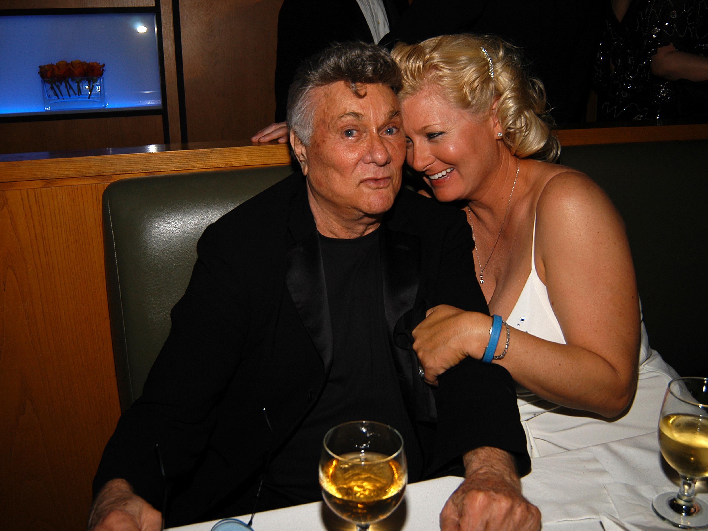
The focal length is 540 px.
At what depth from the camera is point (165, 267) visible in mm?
1446

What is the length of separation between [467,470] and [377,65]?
3.13 ft

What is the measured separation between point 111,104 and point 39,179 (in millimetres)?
2793

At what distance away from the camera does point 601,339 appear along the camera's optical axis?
1.26 m

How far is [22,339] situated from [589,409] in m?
1.56

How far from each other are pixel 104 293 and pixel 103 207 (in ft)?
1.02

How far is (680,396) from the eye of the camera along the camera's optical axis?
0.84 metres

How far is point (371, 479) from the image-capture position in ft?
2.24

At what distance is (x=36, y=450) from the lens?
1634 millimetres

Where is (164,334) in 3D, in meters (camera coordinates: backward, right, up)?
(-1.45, -0.51, -0.19)

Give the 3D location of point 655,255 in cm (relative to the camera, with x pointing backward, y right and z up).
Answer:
(-199, 109, 4)

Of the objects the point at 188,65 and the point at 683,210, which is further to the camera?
the point at 188,65

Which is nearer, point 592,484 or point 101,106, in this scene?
point 592,484

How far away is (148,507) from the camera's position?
0.86m

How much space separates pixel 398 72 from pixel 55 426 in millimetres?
1453

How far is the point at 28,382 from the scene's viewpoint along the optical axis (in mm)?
1590

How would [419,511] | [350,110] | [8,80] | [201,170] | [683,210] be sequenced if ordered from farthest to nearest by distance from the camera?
[8,80] → [683,210] → [201,170] → [350,110] → [419,511]

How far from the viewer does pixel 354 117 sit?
1.33 meters

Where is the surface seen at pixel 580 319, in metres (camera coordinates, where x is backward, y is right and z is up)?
(-1.29, 0.53, -0.13)

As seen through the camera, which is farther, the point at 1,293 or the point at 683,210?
the point at 683,210

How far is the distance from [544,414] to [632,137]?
4.25 ft

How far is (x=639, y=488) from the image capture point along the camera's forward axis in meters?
0.85

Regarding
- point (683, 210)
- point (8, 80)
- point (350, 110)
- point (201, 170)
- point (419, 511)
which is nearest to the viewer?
point (419, 511)
